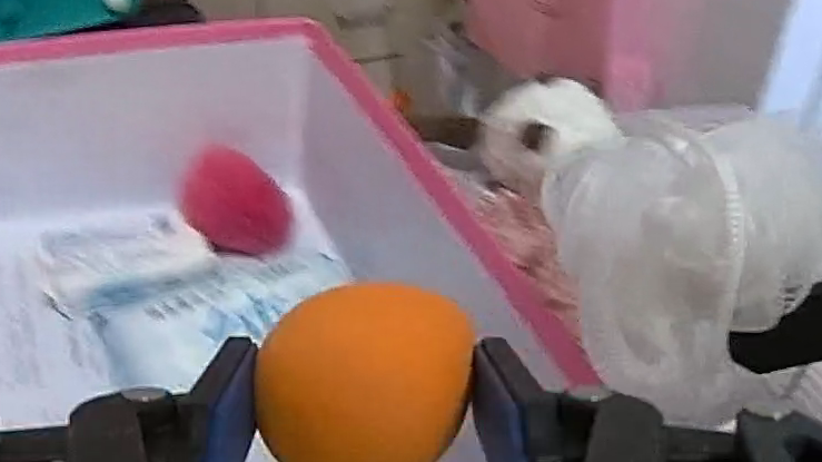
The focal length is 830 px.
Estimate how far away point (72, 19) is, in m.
0.91
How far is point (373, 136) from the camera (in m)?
0.38
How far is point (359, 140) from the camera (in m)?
0.39
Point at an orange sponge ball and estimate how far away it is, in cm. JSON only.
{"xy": [365, 372], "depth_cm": 13.6}
